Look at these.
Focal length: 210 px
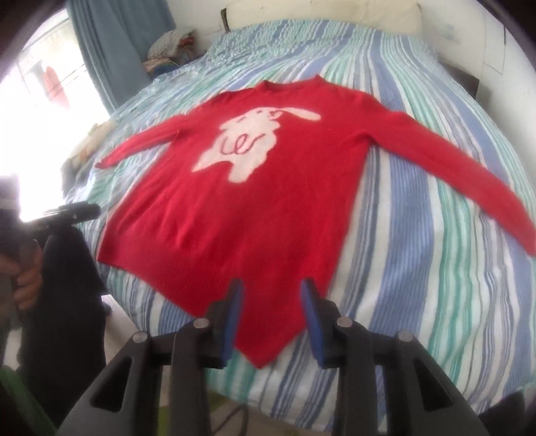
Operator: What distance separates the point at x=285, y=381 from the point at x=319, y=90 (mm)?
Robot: About 468mm, straight-line.
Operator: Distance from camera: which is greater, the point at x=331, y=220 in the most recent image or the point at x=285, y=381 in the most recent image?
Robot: Probably the point at x=331, y=220 in the most recent image.
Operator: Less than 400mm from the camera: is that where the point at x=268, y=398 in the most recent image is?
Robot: yep
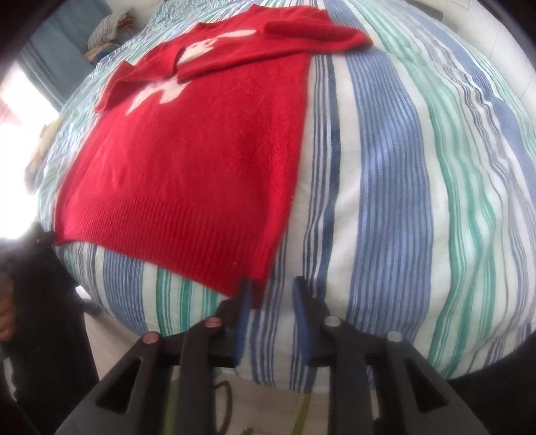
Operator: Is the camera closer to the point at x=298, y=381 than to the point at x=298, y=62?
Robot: yep
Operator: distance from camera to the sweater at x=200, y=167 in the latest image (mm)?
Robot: 132mm from the camera.
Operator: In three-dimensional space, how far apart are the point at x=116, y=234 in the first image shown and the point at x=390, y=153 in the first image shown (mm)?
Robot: They're about 417mm apart.
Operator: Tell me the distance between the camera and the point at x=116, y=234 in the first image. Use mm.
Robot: That's 250mm.
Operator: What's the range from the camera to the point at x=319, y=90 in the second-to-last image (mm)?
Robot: Looks like 342mm.
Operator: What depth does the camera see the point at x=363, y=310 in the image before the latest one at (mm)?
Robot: 154mm, roughly.
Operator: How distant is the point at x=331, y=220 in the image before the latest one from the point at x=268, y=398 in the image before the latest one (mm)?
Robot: Somewhere around 185mm.
